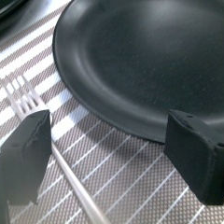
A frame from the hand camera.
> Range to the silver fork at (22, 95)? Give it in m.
0.177
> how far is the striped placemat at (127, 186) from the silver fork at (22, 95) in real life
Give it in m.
0.119
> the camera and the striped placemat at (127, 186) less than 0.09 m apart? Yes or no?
No
